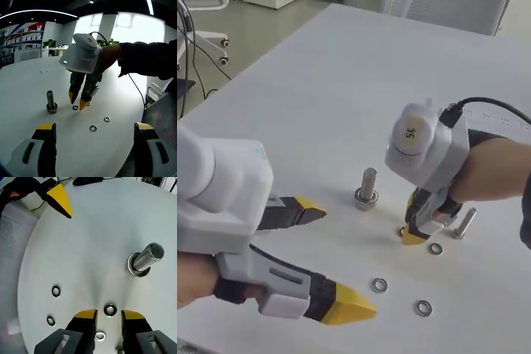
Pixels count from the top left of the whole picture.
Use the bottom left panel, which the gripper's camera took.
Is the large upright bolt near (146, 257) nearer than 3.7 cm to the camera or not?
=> No.
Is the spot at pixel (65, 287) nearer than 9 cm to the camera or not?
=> No.
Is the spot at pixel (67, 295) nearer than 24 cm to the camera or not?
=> Yes.
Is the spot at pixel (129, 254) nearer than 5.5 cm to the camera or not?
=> No.
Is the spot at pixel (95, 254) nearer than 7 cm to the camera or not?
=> No.
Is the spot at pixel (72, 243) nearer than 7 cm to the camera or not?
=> No.
